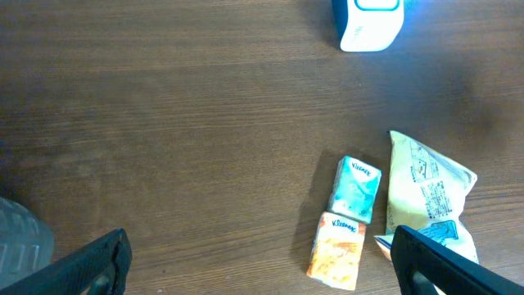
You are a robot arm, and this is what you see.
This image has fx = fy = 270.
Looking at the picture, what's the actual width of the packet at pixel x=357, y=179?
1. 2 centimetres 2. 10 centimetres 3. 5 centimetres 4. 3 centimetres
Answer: 3
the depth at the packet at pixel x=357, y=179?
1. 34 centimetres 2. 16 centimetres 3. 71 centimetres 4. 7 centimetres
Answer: 1
